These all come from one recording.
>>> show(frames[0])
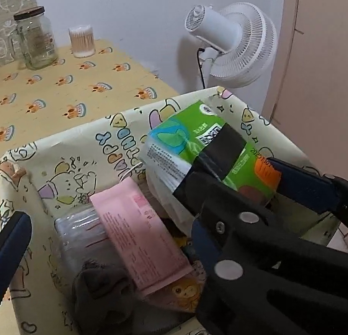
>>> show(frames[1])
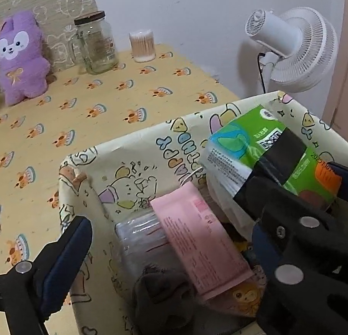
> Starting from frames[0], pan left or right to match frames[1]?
left
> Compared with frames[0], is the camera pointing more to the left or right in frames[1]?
left
